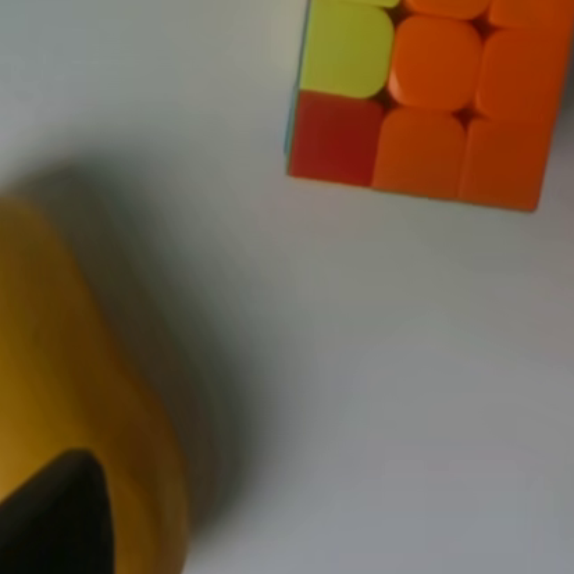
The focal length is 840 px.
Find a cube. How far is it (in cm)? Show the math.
Position in the image: (437, 63)
Endpoints: (305, 39), (563, 80)
Size in pixels = √((563 - 305)² + (80 - 39)²) = 261 px
Real size ≈ 5.5 cm
Depth = focal length × real size / size in pixels = 840 × 5.5 / 261 = 17.7 cm
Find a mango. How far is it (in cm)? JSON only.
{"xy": [21, 391], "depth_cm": 19.6}
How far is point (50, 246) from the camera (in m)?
0.210
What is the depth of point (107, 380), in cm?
20.9
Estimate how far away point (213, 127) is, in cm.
23.6
